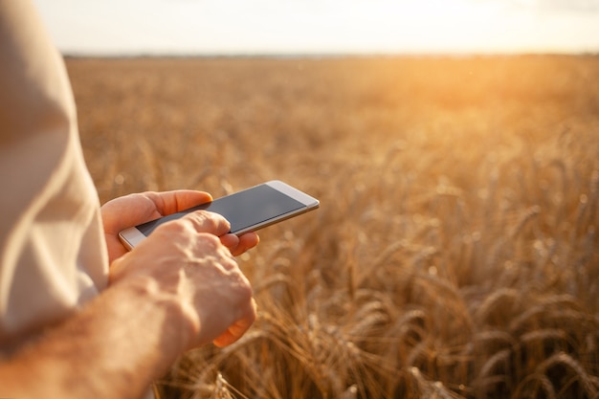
What's the depth of the surface at (245, 223) in this frame in millimetres? Tell me briefly. -> Depth: 333 mm.
I'd like the distance from the camera to the white smartphone at pixel (239, 210). I need it in millimetres. Tell me briefly. -> Maybe 349 mm.
what depth is the surface at (8, 205) at
I need it in millimetres. Tell me briefly. -> Roughly 202 mm.
